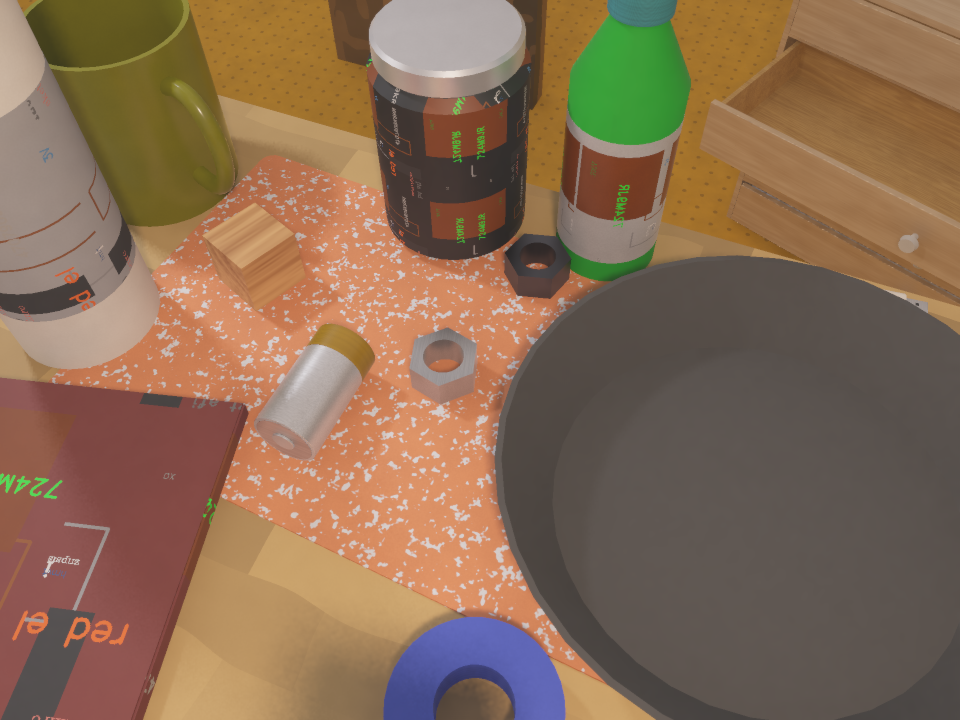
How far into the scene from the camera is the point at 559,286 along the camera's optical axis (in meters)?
0.469

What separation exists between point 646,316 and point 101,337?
279 mm

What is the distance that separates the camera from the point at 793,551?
14.74 inches

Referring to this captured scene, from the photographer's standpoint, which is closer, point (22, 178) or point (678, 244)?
point (22, 178)

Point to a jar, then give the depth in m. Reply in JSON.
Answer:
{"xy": [451, 122], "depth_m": 0.400}

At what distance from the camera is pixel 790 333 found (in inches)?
17.04

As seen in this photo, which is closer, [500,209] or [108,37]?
[500,209]

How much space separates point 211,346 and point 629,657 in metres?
0.265

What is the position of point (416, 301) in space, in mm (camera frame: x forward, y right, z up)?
(468, -35, 33)

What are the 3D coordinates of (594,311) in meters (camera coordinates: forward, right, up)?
(0.412, 0.056, 0.024)

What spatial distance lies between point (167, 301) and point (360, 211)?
12.4cm

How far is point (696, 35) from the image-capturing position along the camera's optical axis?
223.8cm

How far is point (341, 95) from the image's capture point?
210.3cm

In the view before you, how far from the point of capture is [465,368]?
16.51 inches

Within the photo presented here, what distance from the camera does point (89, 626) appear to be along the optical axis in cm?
35.3

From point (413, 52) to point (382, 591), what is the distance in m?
0.247

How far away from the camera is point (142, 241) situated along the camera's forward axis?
19.67 inches

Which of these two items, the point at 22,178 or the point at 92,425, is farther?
the point at 92,425

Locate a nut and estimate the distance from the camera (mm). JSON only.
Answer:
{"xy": [540, 254], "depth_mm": 477}
